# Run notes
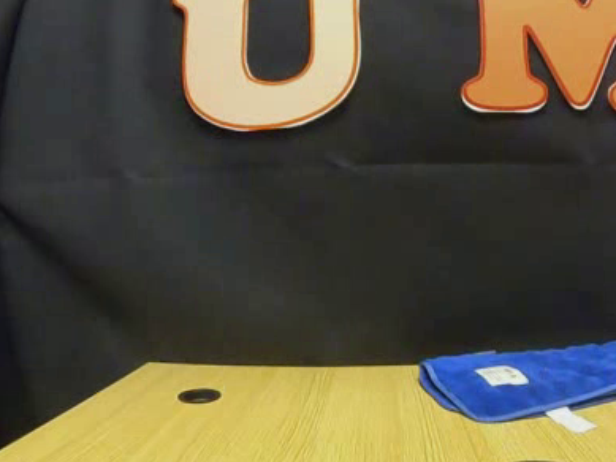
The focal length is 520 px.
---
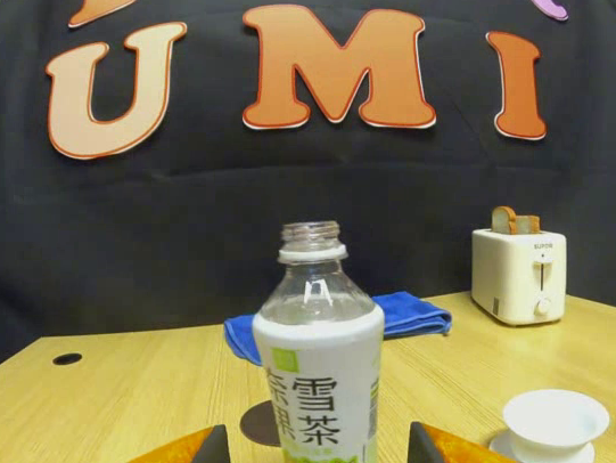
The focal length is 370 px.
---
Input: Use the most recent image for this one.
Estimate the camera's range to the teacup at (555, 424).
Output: 17.9 cm.
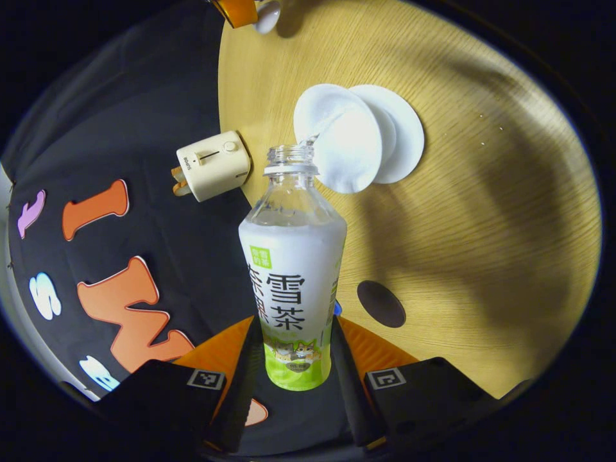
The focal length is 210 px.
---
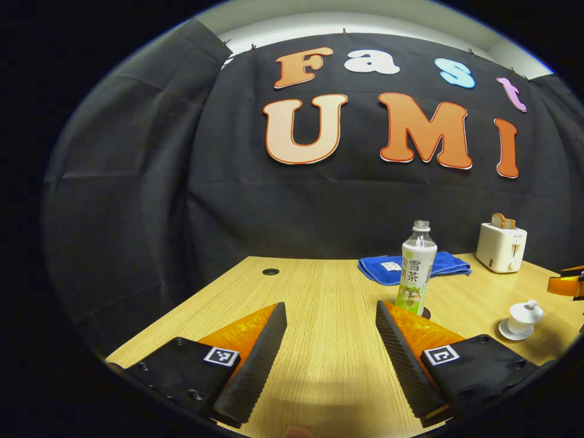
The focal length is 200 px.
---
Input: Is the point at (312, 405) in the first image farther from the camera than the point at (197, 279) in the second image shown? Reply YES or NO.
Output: NO.
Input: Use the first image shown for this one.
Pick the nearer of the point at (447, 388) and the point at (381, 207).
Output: The point at (447, 388).
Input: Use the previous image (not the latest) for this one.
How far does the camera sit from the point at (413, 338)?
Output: 25.8 cm.
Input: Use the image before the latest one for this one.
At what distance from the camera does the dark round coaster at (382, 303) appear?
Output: 29.6 cm.
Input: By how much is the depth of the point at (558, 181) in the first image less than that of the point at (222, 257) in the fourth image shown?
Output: 12.5 cm.
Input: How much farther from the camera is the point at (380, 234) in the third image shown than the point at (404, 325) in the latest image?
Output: 13.6 cm.
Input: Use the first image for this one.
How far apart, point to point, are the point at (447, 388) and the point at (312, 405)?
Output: 16.9 cm.
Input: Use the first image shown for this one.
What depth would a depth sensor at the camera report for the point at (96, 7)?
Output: 76.9 cm.
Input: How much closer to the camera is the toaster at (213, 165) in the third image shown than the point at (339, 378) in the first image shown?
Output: 24.5 cm.
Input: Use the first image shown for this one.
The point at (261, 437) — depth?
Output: 48.5 cm.
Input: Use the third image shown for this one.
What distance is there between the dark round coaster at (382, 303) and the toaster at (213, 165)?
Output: 48.7 cm.
